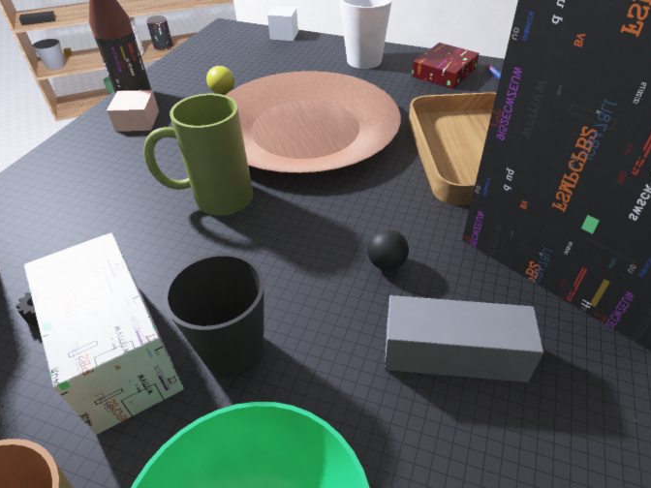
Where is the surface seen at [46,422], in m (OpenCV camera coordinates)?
(-0.210, 0.135, 0.379)

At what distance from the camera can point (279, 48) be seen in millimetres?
844

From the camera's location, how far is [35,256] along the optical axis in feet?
1.658

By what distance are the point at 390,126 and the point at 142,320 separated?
404 millimetres

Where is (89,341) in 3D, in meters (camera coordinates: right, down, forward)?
(-0.161, 0.067, 0.341)

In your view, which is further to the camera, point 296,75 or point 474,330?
point 296,75

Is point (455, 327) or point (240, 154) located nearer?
point (455, 327)

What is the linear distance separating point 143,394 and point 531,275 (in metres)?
0.353

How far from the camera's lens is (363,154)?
58.1 centimetres

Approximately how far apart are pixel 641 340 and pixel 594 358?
4.6 centimetres

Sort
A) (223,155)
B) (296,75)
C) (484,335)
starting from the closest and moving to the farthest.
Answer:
(484,335)
(223,155)
(296,75)

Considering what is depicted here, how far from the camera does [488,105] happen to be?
26.48 inches

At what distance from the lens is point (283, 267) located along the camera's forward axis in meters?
0.481

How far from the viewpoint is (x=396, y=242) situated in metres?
0.447

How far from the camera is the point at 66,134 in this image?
0.666 metres

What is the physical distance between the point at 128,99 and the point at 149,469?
20.33 inches

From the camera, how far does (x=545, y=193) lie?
39.4cm

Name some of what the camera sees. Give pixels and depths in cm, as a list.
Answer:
- ball [220,79]: 70.4 cm
- cup [365,30]: 73.3 cm
